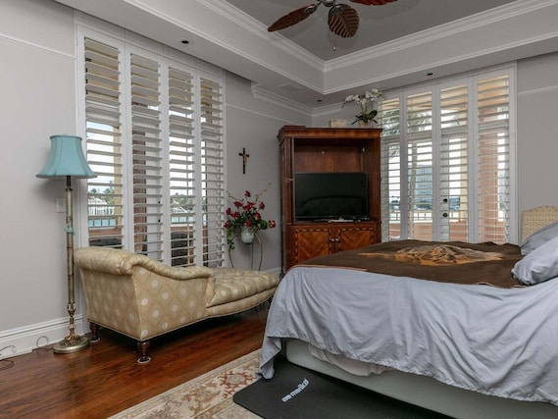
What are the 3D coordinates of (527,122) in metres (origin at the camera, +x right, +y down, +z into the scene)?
(2.88, -1.01, 4.23)

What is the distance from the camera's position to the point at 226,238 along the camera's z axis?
4547mm

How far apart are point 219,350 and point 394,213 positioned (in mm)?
3367

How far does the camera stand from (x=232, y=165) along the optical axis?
4.69m

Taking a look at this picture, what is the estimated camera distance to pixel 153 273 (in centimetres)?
265

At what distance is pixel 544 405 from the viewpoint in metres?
1.57

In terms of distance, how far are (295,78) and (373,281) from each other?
11.4 ft

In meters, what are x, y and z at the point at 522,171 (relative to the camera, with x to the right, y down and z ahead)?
(2.85, -0.45, 4.27)

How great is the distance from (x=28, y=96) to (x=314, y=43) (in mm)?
3271

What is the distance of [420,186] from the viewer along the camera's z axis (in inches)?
195

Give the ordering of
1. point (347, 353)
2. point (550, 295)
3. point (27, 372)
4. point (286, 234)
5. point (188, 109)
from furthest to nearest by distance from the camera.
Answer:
1. point (286, 234)
2. point (188, 109)
3. point (27, 372)
4. point (347, 353)
5. point (550, 295)

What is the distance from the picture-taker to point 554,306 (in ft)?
4.94

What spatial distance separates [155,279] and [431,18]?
400 centimetres

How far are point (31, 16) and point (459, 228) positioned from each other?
4988mm

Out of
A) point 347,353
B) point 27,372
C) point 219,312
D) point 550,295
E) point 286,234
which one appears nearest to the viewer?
point 550,295

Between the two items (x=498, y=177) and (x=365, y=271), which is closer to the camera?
(x=365, y=271)

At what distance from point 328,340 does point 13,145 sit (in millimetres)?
2773

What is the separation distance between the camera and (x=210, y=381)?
91.0 inches

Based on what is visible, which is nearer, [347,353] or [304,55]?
[347,353]

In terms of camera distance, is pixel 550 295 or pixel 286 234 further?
pixel 286 234

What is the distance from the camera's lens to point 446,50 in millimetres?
4287

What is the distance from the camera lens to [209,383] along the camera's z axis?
2.29 meters

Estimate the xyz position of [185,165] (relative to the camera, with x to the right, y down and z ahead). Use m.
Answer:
(-1.05, -0.50, 4.07)
